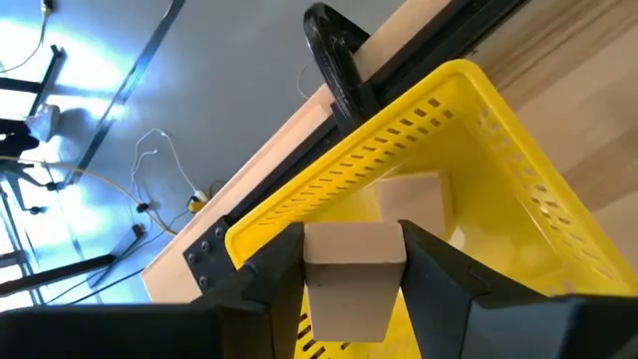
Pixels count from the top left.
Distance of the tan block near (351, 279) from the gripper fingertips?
1.6 centimetres
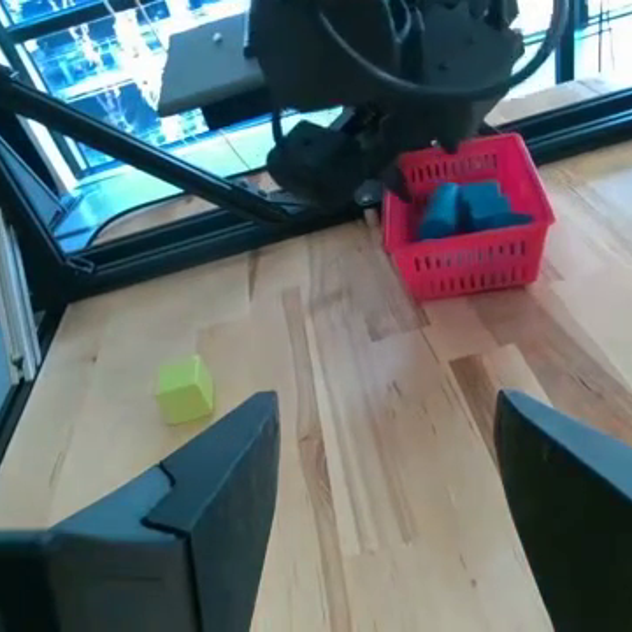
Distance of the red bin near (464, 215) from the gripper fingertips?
36.9 centimetres
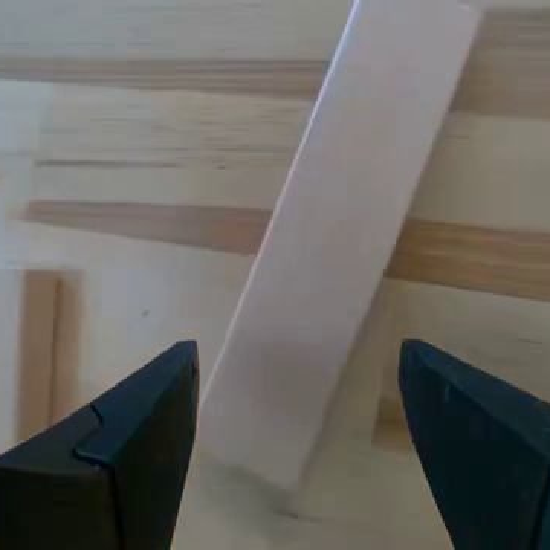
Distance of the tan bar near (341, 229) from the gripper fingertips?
3.2 centimetres
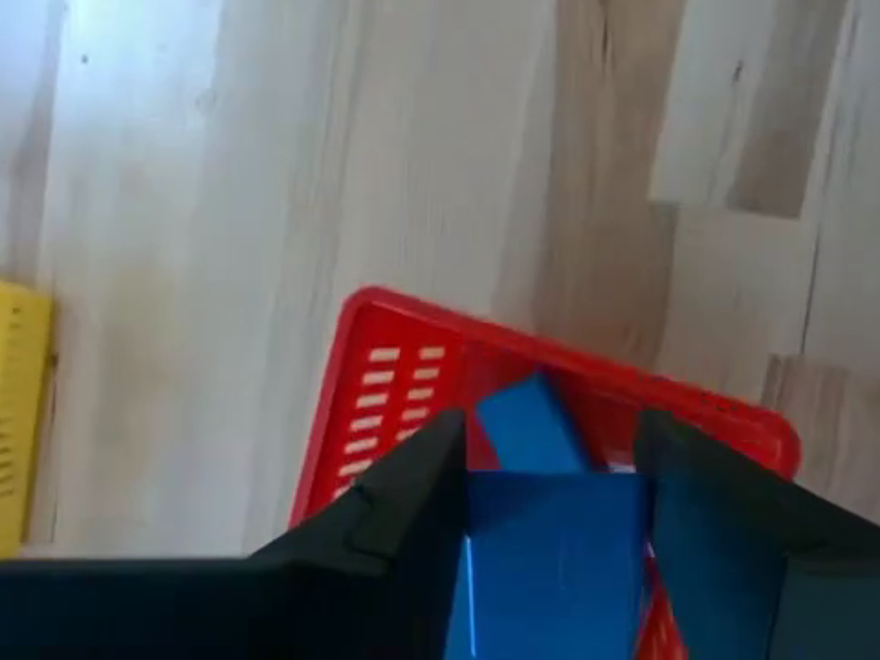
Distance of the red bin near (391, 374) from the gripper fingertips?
7.6 centimetres
